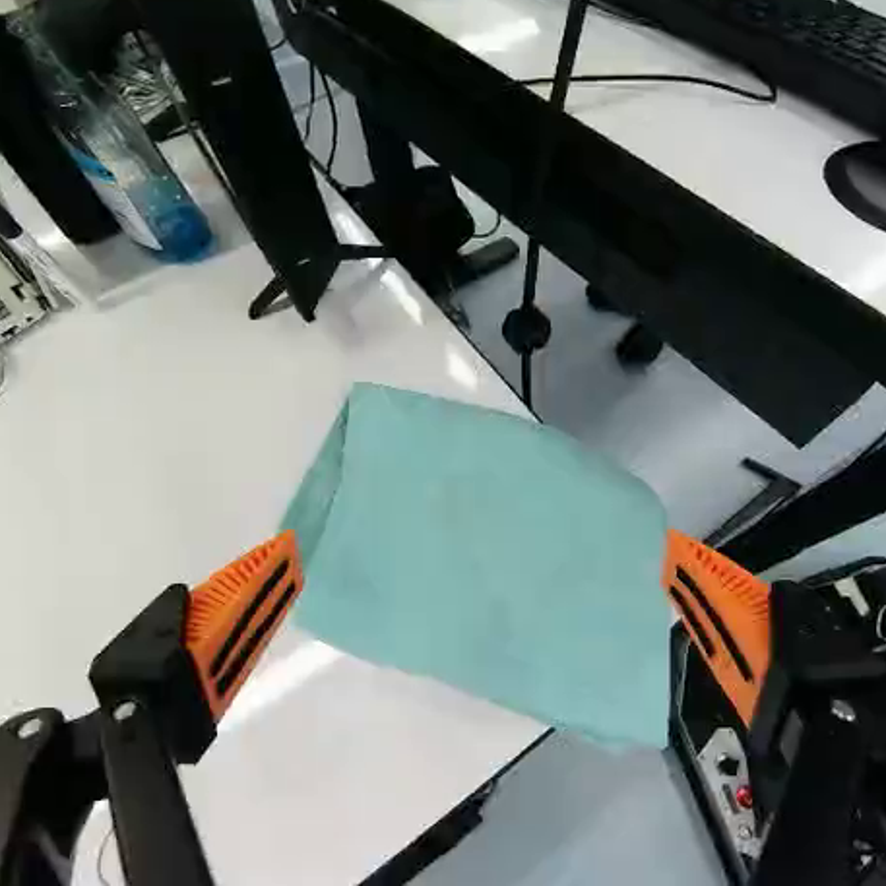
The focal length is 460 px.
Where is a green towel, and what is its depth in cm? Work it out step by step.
Pixel: (485, 557)
Opposite edges: (299, 488), (669, 617)
Size in pixels = sqrt((669 - 299)^2 + (617 - 488)^2) = 392 px
True size ≈ 27.4 cm
Distance from the camera = focal length * true size / size in pixels = 460 * 27.4 / 392 = 32.2 cm
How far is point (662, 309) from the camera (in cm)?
39.2
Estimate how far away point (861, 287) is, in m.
0.218
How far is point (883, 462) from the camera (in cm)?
43.1
